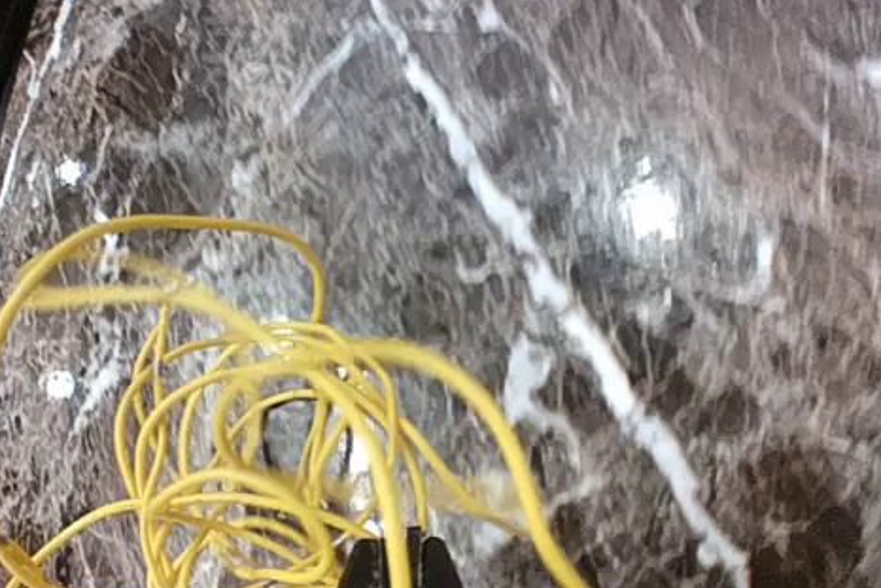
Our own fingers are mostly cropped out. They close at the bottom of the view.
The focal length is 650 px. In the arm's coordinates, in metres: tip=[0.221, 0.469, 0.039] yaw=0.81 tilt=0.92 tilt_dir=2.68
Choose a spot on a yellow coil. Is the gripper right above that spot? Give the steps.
Yellow coil: at (201, 507)
Spot straight below the gripper: (454, 552)
Offset right in the picture: about -0.061 m
Offset up in the picture: about 0.008 m
Picture right, in the arm's axes = (cos(yaw), sin(yaw)) = (cos(0.81), sin(0.81)) = (0.689, 0.724)
Picture up, in the arm's axes = (-sin(yaw), cos(yaw)) = (-0.724, 0.689)
Move = offset right * picture right + offset up * picture up = -0.061 * (0.689, 0.724) + 0.008 * (-0.724, 0.689) = (-0.048, -0.039) m
New position = tip + move = (0.221, 0.469) + (-0.048, -0.039) = (0.173, 0.430) m
Distance to move = sqrt((-0.048)^2 + (-0.039)^2) = 0.062 m
Lined up (within 0.02 m)? 0.062 >= 0.02, so no
